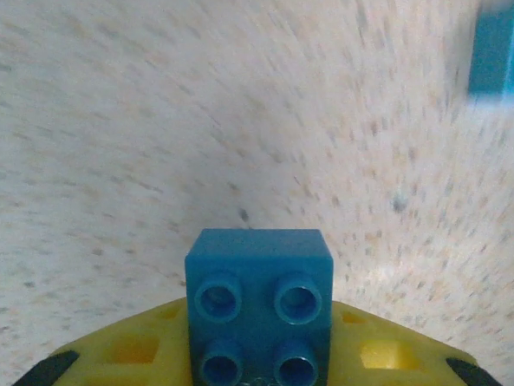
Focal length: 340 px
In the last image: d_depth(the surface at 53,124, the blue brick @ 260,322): 0.059 metres
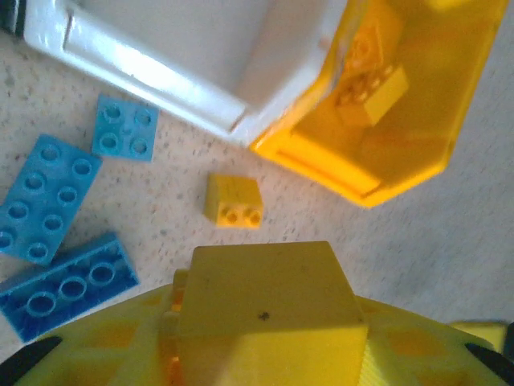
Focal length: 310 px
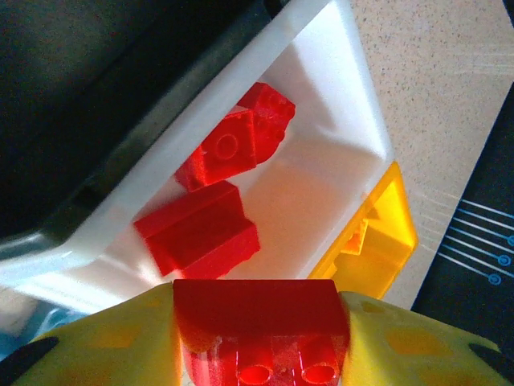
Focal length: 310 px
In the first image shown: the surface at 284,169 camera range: 0.135 metres
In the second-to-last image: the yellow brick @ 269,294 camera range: 0.073 metres
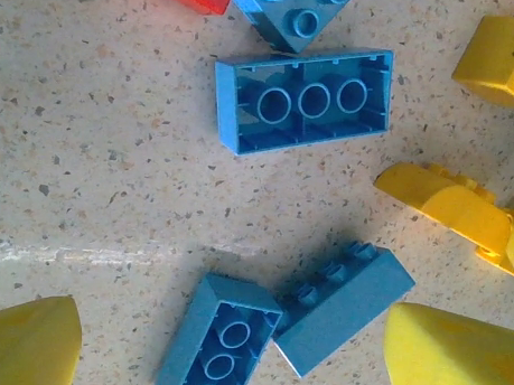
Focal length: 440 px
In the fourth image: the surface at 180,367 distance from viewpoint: 0.182 metres
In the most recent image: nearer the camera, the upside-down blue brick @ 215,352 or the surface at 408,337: the surface at 408,337
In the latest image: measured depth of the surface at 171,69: 0.154 metres
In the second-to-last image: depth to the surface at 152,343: 0.065 metres
